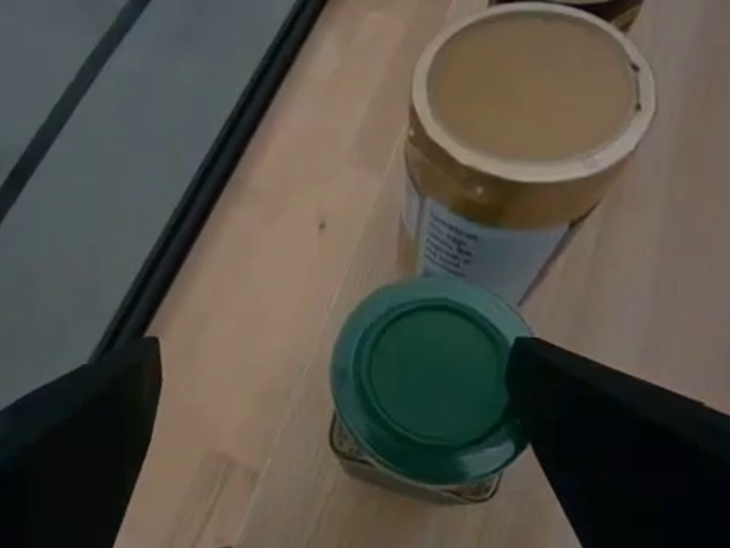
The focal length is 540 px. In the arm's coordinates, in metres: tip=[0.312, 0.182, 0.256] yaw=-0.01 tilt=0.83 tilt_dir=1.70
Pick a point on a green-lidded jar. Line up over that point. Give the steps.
Green-lidded jar: at (431, 380)
Where the gripper would land: (344, 374)
Error right in the image ≈ 0.018 m
Error up in the image ≈ -0.002 m
Image right, in the arm's axes = (cos(yaw), sin(yaw)) = (cos(-0.01), sin(-0.01)) = (1.000, -0.010)
Image up, in the arm's axes = (-sin(yaw), cos(yaw)) = (0.010, 1.000)
Move = error right × image right + error up × image up = 0.018 × (1.000, -0.010) + (-0.002) × (0.010, 1.000) = (0.018, -0.002) m
Goal = tip + move = (0.312, 0.182) + (0.018, -0.002) = (0.330, 0.180) m
Length of the move = √(0.018² + (-0.002)²) = 0.018 m
Lined up before the move (within 0.02 m)? 0.018 < 0.02, so yes
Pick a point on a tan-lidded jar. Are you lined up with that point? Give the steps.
Tan-lidded jar: at (530, 122)
Where the gripper would land: (344, 374)
Error right in the image ≈ 0.048 m
Error up in the image ≈ 0.058 m
Image right, in the arm's axes = (cos(yaw), sin(yaw)) = (cos(-0.01), sin(-0.01)) = (1.000, -0.010)
Image up, in the arm's axes = (-sin(yaw), cos(yaw)) = (0.010, 1.000)
Move = error right × image right + error up × image up = 0.048 × (1.000, -0.010) + 0.058 × (0.010, 1.000) = (0.049, 0.058) m
Goal = tip + move = (0.312, 0.182) + (0.049, 0.058) = (0.361, 0.240) m
Length of the move = √(0.049² + 0.058²) = 0.076 m
Lined up (within 0.02 m)? 0.076 ≥ 0.02, so no
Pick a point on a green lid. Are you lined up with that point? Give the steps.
Green lid: at (500, 365)
Where the gripper would land: (344, 374)
Error right in the image ≈ 0.032 m
Error up in the image ≈ 0.000 m
Image right, in the arm's axes = (cos(yaw), sin(yaw)) = (cos(-0.01), sin(-0.01)) = (1.000, -0.010)
Image up, in the arm's axes = (-sin(yaw), cos(yaw)) = (0.010, 1.000)
Move = error right × image right + error up × image up = 0.032 × (1.000, -0.010) + 0.000 × (0.010, 1.000) = (0.032, 0.000) m
Goal = tip + move = (0.312, 0.182) + (0.032, 0.000) = (0.344, 0.182) m
Length of the move = √(0.032² + 0.000²) = 0.032 m
Lined up (within 0.02 m)? 0.032 ≥ 0.02, so no
